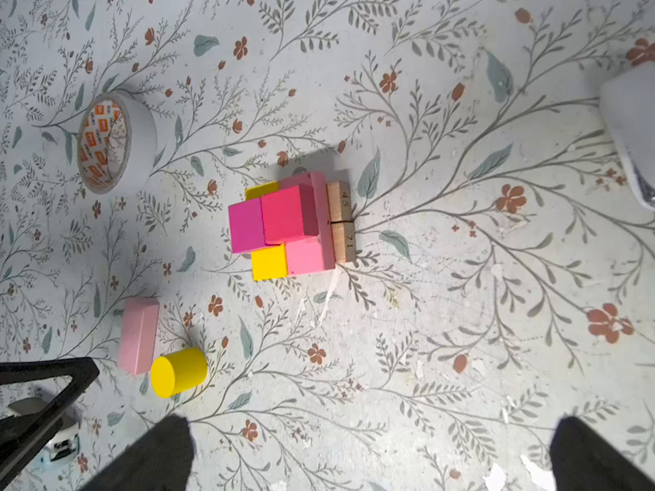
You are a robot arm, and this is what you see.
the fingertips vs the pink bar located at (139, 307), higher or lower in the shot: lower
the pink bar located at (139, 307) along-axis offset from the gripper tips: 20.5cm
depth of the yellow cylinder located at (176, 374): 28.8cm
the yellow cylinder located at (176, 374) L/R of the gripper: left
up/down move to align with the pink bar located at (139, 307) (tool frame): down by 12.4cm
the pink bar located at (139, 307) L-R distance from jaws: left by 20.5cm
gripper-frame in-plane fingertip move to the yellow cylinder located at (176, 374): left by 15.0cm, then down by 13.9cm
